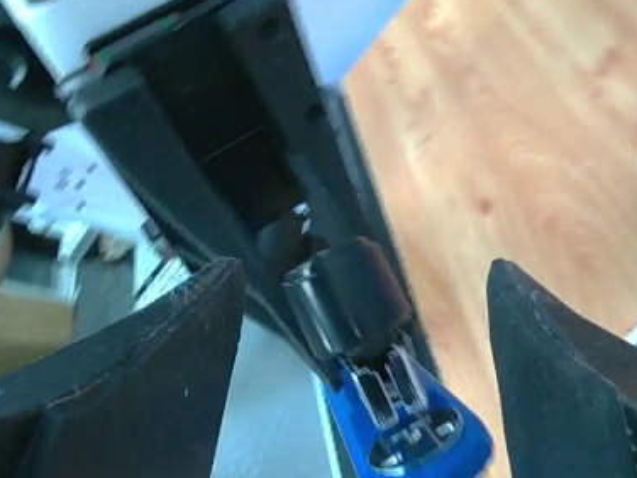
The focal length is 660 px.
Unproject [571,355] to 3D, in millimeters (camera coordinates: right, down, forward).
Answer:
(35, 16, 88)

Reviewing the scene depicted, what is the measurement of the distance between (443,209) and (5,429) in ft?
2.003

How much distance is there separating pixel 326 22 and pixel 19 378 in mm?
825

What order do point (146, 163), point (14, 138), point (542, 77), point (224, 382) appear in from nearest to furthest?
point (224, 382) < point (146, 163) < point (14, 138) < point (542, 77)

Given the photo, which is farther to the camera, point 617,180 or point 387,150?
point 387,150

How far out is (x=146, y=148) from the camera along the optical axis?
200 millimetres

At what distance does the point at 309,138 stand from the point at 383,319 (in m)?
0.076

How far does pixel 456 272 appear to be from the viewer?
0.613m

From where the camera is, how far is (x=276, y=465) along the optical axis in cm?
76.5

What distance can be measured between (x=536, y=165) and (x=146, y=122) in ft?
1.453

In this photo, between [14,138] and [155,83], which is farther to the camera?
[14,138]

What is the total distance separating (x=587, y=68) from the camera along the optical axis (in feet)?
1.788

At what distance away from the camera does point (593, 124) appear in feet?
1.723

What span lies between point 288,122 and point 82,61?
0.065 metres

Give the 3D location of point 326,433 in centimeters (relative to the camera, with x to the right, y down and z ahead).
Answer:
(1.0, 20.1, 70.7)

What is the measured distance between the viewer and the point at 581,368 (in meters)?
0.083

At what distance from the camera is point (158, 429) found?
4.01 inches

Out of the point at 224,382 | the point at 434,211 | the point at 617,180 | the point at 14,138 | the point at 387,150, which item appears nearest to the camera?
the point at 224,382

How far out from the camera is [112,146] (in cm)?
19.6

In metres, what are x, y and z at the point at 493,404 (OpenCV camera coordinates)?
(0.144, 0.135, 0.538)

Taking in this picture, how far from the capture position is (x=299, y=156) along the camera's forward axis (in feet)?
0.715

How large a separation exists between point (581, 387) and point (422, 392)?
0.103m

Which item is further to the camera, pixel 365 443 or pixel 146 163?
pixel 146 163
